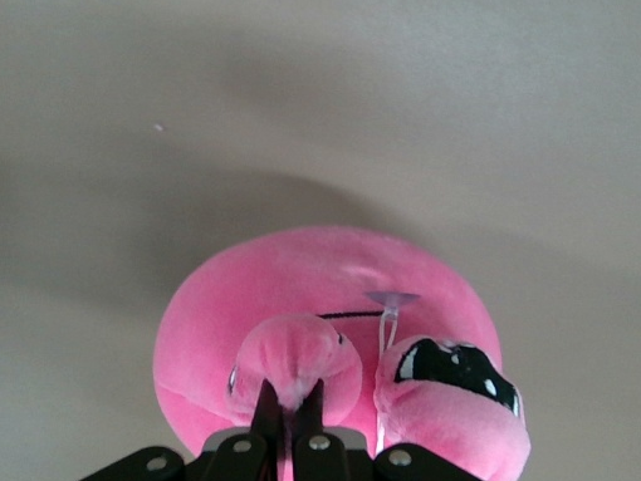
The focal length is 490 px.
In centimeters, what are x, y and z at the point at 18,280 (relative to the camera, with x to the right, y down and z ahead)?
(-28.4, 3.8, 45.6)

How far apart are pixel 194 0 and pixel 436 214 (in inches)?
9.80

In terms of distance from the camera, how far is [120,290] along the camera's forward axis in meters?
0.451

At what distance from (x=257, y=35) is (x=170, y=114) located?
0.308ft

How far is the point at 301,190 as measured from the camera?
40.1 centimetres

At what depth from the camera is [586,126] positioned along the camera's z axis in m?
0.362

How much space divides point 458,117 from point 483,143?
29mm

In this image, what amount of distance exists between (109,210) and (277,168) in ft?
0.503

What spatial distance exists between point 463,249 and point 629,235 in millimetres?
133

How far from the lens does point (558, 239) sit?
1.301ft

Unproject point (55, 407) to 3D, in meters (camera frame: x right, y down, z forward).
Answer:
(-0.275, 0.174, 0.508)

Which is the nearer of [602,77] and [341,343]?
[341,343]

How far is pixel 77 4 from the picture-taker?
1.187 ft

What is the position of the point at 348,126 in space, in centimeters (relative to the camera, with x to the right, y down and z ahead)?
(2.2, -9.0, 37.8)

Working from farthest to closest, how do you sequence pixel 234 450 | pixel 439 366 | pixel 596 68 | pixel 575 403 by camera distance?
pixel 575 403 → pixel 596 68 → pixel 439 366 → pixel 234 450

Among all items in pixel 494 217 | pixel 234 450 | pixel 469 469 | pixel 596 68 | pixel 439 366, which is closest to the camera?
pixel 234 450

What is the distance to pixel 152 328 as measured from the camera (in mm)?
463

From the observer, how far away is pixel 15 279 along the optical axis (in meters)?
0.456

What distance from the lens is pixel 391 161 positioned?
1.265 ft

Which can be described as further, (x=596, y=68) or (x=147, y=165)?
(x=147, y=165)

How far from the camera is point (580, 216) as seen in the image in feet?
1.274

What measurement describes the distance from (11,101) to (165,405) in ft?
1.008
